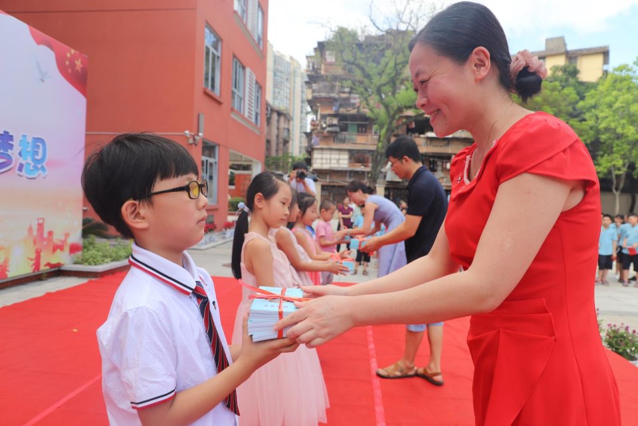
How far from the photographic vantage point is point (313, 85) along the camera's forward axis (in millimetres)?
37250

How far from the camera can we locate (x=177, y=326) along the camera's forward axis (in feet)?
3.67

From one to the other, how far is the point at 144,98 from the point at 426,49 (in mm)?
9296

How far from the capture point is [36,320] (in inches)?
161

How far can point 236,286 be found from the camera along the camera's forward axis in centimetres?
615

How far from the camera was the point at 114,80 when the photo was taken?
30.2 ft

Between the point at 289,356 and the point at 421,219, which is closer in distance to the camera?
the point at 289,356

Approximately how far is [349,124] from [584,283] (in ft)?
112

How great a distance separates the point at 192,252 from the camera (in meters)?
9.39

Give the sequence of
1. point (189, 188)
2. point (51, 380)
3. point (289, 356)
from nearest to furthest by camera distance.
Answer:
1. point (189, 188)
2. point (289, 356)
3. point (51, 380)

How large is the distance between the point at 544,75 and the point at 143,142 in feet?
4.04

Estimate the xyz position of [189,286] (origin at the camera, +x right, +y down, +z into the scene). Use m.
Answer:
(-0.38, 0.22, 1.21)

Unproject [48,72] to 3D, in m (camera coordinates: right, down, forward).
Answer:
(-3.63, -1.88, 5.50)

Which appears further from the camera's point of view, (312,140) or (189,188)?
(312,140)

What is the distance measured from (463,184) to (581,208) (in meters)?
0.35

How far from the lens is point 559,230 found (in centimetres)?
100

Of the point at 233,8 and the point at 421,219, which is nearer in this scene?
the point at 421,219

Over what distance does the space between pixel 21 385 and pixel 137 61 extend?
8.10 m

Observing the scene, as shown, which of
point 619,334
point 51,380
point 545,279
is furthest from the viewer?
point 619,334

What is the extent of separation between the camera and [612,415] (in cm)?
104

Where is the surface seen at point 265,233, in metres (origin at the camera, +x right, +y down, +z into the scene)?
(-0.34, 0.13, 2.61)

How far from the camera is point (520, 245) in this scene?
0.96 meters

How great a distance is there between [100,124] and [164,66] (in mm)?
1957
